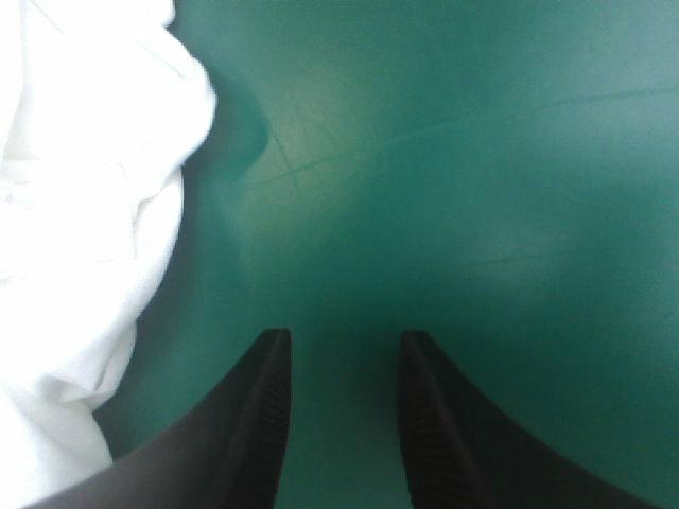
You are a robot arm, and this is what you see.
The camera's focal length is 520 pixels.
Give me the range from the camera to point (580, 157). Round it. I'd say 11 cm.
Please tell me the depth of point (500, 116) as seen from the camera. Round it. Approximately 11 cm.
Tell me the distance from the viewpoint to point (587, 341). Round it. It's about 11 cm away.
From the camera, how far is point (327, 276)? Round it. Somewhere near 13 cm.
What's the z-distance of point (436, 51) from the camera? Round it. Roughly 12 cm from the viewpoint.
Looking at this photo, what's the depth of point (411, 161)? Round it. Point (411, 161) sits about 12 cm away.
